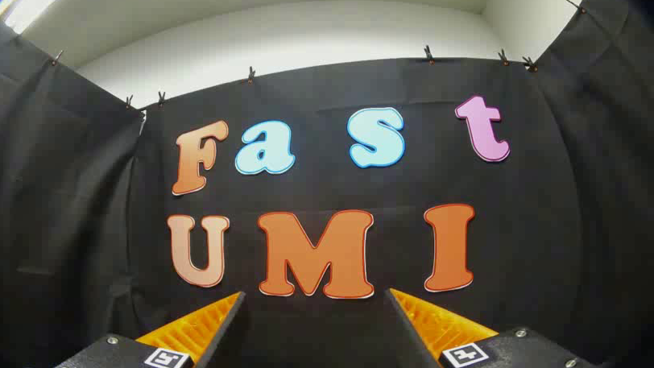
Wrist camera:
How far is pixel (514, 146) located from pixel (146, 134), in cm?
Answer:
156.6
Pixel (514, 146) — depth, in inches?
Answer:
28.7
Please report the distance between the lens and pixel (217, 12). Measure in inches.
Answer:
60.5
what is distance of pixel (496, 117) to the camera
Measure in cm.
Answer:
77.4
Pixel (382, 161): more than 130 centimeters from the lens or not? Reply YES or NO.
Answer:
NO.
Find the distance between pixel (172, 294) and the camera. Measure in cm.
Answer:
78.2
